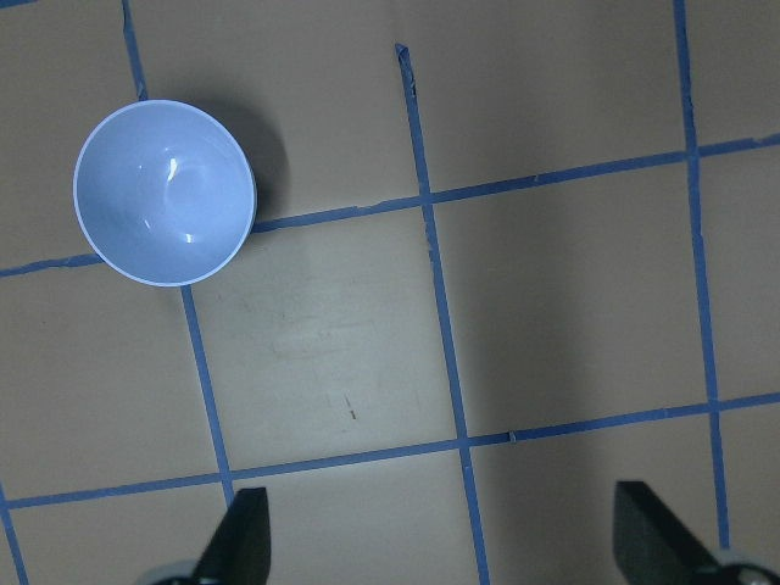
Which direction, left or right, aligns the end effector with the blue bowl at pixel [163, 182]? Left
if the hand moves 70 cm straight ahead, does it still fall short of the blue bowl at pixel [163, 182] Nope
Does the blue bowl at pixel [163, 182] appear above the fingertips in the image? Yep
